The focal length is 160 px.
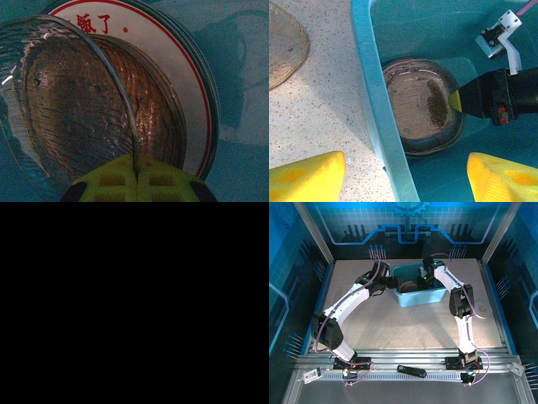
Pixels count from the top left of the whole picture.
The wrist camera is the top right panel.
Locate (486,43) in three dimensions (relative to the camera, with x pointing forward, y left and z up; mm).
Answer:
(217, -111, 76)

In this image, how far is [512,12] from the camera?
19.0 cm

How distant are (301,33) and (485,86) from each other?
306 mm

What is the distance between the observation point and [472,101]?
0.766 ft

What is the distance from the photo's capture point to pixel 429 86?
301mm

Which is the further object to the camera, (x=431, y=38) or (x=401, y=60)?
(x=401, y=60)

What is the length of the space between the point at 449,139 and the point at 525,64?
205 mm

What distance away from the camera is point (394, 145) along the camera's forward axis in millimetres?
115

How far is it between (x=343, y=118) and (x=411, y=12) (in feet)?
0.64

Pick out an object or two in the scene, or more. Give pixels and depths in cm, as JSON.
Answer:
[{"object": "smoky-brown plate", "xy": [411, 105], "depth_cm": 28.3}]

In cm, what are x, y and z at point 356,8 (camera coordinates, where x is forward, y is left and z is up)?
(12.4, 3.6, 7.1)

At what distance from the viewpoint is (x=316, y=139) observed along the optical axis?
0.26 meters

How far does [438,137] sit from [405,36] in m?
0.17

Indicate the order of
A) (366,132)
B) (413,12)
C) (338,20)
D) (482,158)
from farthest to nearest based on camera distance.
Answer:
(338,20) > (366,132) > (413,12) > (482,158)

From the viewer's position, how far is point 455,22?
0.23 metres

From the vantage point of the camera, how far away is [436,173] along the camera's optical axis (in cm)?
21.1

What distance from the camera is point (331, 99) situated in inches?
10.85

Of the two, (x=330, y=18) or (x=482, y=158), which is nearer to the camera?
(x=482, y=158)
